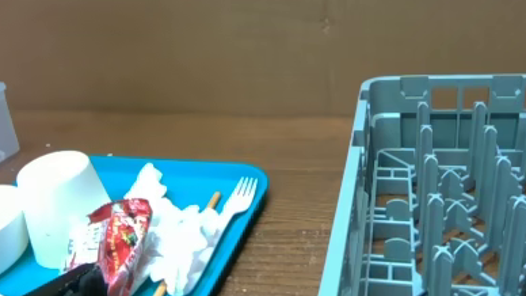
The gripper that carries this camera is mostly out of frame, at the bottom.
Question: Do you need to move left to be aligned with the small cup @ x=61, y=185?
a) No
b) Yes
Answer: b) Yes

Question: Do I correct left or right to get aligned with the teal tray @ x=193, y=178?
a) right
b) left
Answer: b) left

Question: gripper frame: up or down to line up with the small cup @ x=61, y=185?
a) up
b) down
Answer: b) down

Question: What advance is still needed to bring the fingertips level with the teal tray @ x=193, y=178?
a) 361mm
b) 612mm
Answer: a) 361mm

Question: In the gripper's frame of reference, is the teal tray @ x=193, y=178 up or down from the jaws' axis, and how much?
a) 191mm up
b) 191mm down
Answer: b) 191mm down

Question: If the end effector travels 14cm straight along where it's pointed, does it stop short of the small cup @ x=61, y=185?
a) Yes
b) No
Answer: a) Yes

